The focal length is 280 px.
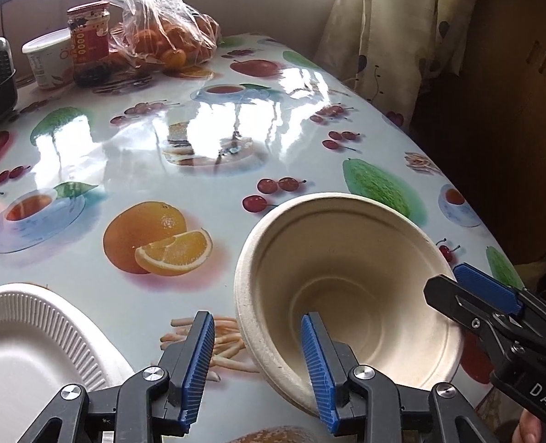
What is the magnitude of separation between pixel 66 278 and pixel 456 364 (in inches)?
9.85

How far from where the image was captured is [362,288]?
17.5cm

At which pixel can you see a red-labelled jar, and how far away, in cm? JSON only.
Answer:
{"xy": [89, 42], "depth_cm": 27.7}

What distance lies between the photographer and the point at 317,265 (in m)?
0.17

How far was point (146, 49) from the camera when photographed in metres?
0.35

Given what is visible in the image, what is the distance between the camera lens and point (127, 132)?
0.26 m

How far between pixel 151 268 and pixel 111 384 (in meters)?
0.09

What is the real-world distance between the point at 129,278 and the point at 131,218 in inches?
2.06

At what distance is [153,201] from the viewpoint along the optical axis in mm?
212

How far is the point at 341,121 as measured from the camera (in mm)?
359

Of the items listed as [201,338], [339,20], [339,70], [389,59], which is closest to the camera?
[201,338]

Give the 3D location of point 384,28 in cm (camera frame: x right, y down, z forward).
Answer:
(24.2, -41.7, 46.2)

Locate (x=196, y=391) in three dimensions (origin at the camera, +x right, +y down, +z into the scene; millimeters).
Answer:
(-24, 53, 75)

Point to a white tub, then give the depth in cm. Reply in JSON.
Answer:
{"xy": [49, 58], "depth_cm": 27.5}

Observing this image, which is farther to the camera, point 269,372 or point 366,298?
point 366,298

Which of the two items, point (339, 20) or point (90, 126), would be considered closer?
point (90, 126)

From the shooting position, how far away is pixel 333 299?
0.17 meters

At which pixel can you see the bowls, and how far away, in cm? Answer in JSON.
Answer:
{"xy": [344, 294], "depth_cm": 17.5}

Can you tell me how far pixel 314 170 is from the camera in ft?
0.91

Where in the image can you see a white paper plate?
(14,362)

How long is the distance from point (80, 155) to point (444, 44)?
3.377 ft
